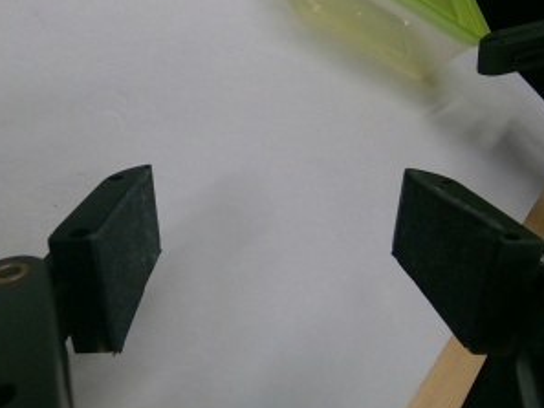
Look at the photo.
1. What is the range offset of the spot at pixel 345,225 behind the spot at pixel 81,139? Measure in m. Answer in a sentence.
Along the optical axis, the spot at pixel 345,225 is offset behind the spot at pixel 81,139 by 0.050 meters.
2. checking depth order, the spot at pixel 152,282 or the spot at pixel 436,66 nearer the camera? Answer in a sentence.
Of the two, the spot at pixel 152,282 and the spot at pixel 436,66, the one nearest the camera is the spot at pixel 152,282.
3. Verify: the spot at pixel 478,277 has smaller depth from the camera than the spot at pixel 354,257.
yes
